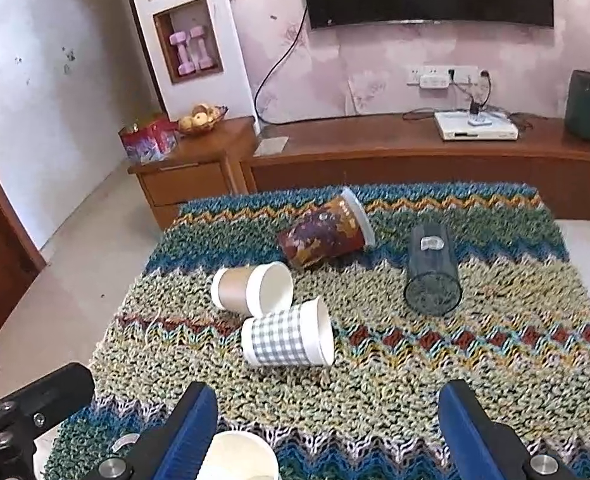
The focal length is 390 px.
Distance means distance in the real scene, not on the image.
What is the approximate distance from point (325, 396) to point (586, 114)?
1.662 m

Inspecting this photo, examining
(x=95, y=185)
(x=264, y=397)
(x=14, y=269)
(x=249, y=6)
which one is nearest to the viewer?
(x=264, y=397)

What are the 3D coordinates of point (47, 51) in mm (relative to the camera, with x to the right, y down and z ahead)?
(-1691, -1320, 2033)

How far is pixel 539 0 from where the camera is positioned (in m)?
1.211

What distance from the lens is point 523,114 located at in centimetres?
158.4

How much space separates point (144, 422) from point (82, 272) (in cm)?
181.3

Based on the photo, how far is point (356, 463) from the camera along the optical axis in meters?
0.311

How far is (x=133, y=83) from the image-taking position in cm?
293.1

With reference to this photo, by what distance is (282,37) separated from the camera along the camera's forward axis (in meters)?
1.642

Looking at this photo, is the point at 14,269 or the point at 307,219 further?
the point at 14,269

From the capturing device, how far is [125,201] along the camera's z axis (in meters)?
2.470

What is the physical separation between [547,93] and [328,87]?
106.5 cm

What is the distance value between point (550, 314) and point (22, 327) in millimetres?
2215

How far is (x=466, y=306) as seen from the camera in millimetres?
427

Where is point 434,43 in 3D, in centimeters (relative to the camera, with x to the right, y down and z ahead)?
(59.7, -89.9, 151.7)

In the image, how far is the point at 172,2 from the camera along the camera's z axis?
1494mm

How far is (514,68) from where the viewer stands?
58.33 inches

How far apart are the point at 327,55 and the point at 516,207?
1.377 metres

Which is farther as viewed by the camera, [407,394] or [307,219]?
[307,219]

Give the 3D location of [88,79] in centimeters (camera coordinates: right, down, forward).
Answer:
(-154.6, -122.6, 245.7)

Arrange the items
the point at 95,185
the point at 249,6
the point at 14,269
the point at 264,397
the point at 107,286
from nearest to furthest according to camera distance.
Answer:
the point at 264,397 < the point at 249,6 < the point at 107,286 < the point at 14,269 < the point at 95,185

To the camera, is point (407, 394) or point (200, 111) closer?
point (407, 394)

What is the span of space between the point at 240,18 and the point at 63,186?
162.8 cm
